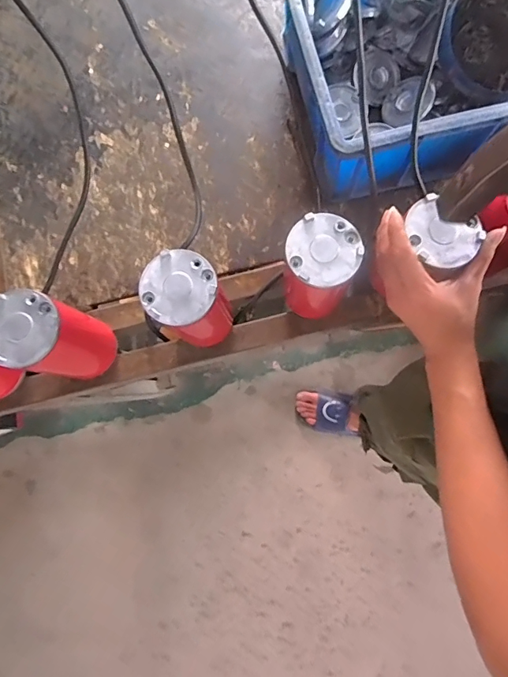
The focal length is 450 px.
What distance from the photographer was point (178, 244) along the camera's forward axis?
621 millimetres

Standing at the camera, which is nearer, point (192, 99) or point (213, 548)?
point (192, 99)

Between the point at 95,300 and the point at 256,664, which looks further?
the point at 256,664

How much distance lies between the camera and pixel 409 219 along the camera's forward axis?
0.43 metres

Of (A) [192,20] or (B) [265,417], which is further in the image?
(B) [265,417]

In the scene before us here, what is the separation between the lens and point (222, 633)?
1.30 meters

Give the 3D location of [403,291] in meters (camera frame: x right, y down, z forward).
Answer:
(0.150, -0.049, 0.436)

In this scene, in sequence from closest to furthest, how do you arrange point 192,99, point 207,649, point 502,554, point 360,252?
point 502,554, point 360,252, point 192,99, point 207,649

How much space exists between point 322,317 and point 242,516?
0.95 meters

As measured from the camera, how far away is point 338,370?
136.8 centimetres

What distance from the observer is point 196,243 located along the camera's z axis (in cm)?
61.7

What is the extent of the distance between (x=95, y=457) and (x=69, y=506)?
17.1 centimetres

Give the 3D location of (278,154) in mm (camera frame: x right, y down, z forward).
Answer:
(36, -271, 627)

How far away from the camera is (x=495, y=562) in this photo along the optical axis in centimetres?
35.0

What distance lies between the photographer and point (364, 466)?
4.324 feet

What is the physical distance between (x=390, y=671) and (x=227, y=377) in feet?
3.01

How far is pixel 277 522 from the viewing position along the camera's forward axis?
135.0cm

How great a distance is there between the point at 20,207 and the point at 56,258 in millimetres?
96

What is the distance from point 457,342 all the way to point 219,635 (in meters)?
1.21

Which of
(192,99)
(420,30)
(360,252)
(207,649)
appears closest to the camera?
(360,252)

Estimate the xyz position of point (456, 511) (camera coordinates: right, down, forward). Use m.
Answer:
(0.174, 0.145, 0.387)

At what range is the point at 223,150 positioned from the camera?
63.6cm

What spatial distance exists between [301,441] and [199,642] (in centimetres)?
59.5
